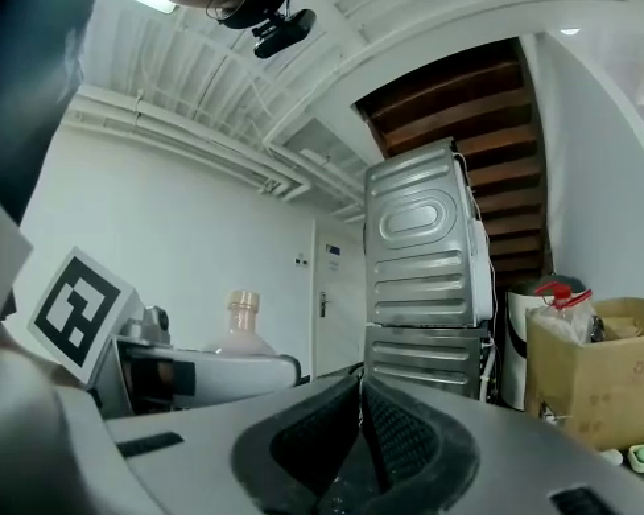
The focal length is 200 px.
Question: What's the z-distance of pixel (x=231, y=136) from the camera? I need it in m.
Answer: The z-distance from the camera to pixel (x=231, y=136) is 1.866 meters.

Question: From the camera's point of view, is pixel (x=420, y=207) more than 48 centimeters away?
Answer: Yes.

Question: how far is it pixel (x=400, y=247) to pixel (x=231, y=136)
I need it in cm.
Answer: The vector from pixel (x=400, y=247) to pixel (x=231, y=136) has a length of 203.2 centimeters.

